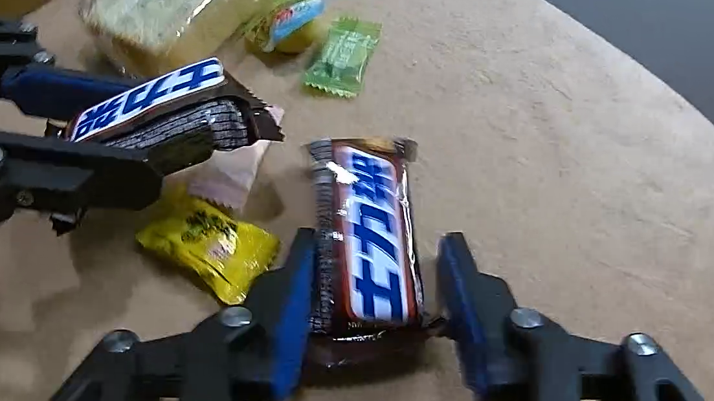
[request] Reading the picture like a line of English text, which of the green candy packet at [338, 69] or the yellow wrapper would you reach first?
[reply] the yellow wrapper
[request] Suppose someone insists the green candy packet at [338, 69] is not farther from the camera than the yellow wrapper. Are they wrong or right?
[reply] wrong
[request] If a spotlight crossed the photo starting at the left edge, would it light the yellow wrapper before or after lighting the centre?
[reply] before
[request] If the camera focused exactly on the yellow wrapper, would the green candy packet at [338, 69] be blurred because it lies behind the focus or in front of the focus?
[reply] behind the focus
[request] Which of the green candy packet at [338, 69] or the yellow wrapper survives longer if the picture is cropped downward from its top?
[reply] the yellow wrapper
